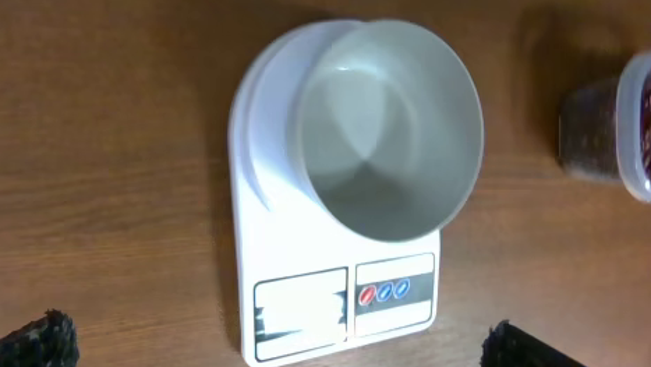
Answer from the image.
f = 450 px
Tell me the distance between the camera and pixel <494, 103>. 396 millimetres
Which is more close to camera, pixel <117, 88> or pixel <608, 263>? pixel <117, 88>
Distance, pixel <407, 212> to pixel <494, 103>? 171 millimetres
Is pixel <506, 95> farther from the camera than pixel <62, 236>? yes
Is pixel <407, 212> less than 400 millimetres from the camera? yes
How far back from the lens is pixel <91, 285>? 257 millimetres
